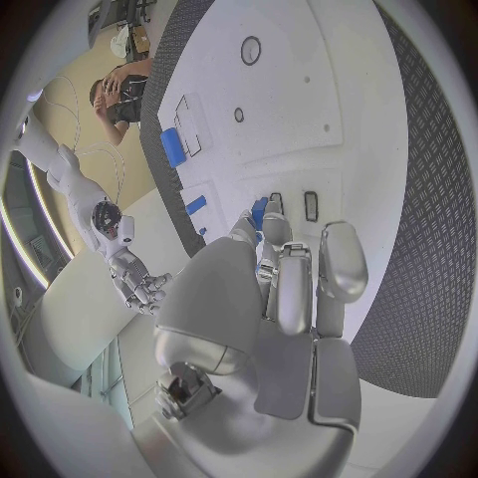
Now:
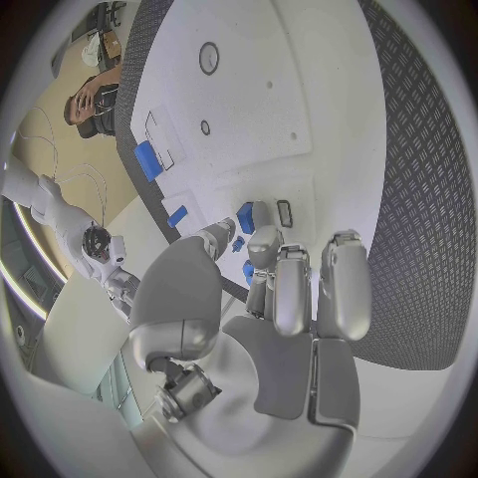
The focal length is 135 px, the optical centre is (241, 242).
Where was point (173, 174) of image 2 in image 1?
[197, 163]
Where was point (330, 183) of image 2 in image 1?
[357, 178]
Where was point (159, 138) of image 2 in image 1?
[189, 124]
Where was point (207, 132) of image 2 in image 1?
[240, 120]
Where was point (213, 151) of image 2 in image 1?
[244, 139]
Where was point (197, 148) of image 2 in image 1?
[227, 136]
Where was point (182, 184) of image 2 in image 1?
[205, 174]
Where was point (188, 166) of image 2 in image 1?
[214, 155]
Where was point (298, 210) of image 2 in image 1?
[324, 204]
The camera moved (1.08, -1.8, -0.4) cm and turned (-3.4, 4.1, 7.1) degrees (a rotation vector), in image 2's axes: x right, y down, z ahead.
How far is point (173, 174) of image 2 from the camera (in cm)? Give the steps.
Same point in image 1: (197, 163)
Lens distortion: too large to triangulate
Estimated depth ≈ 20.7 cm
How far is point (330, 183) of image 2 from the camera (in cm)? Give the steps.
Same point in image 1: (357, 178)
Lens distortion: too large to triangulate
Estimated depth ≈ 7.9 cm
